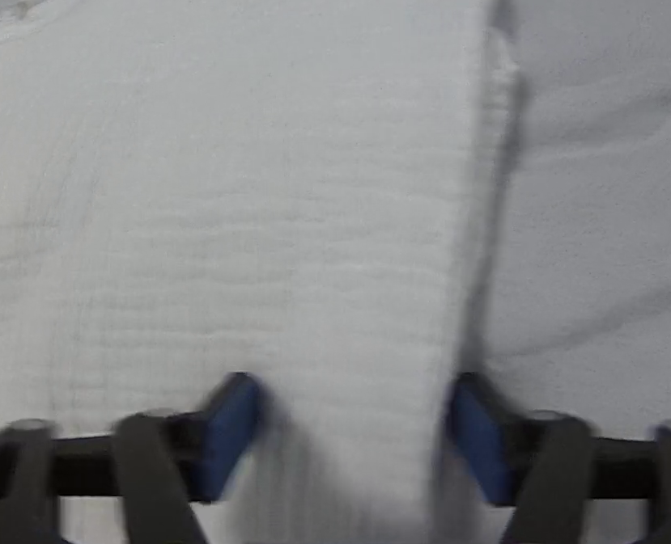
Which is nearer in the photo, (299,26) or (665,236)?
(665,236)

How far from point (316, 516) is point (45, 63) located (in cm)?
21.9

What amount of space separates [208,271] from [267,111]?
5.5 cm

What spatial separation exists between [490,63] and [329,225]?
67mm

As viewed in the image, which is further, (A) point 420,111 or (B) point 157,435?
(A) point 420,111

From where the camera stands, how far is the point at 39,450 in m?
0.081

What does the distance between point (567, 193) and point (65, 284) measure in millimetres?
161

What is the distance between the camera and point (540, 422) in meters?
0.094

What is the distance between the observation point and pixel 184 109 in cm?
20.0

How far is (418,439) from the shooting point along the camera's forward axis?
0.429ft

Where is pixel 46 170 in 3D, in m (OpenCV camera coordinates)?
(-0.111, -0.038, 0.215)

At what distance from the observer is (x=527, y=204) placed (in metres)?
0.160

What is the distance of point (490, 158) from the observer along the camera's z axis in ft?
0.533

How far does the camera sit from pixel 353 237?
0.160 meters

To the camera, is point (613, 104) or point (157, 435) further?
point (613, 104)

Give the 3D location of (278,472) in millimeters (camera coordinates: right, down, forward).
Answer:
(-14, 48, 141)

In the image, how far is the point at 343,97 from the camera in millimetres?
178
